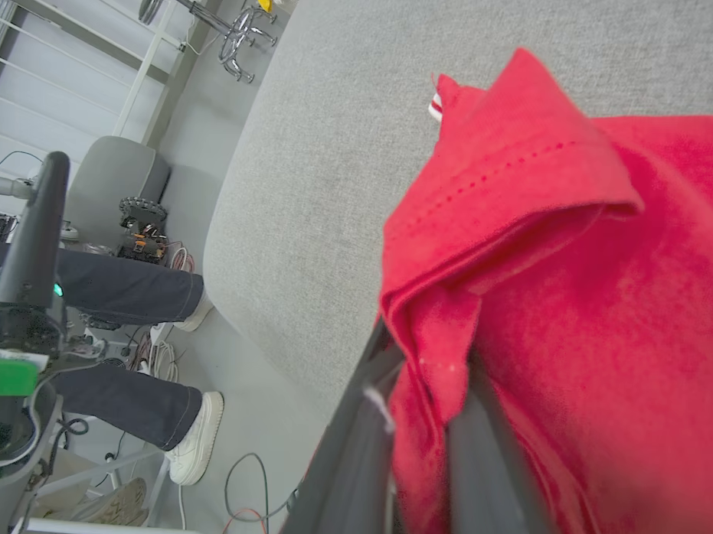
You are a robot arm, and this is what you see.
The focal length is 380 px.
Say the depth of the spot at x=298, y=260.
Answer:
12.6 inches
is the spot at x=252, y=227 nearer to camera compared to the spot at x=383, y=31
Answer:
no
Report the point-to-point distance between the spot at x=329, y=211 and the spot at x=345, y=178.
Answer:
1.1 inches
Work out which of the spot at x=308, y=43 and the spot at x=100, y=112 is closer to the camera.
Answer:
the spot at x=308, y=43
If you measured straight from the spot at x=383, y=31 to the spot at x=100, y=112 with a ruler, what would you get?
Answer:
128.6 inches
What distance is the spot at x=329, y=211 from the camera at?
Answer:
11.6 inches
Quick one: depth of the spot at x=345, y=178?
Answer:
11.3 inches
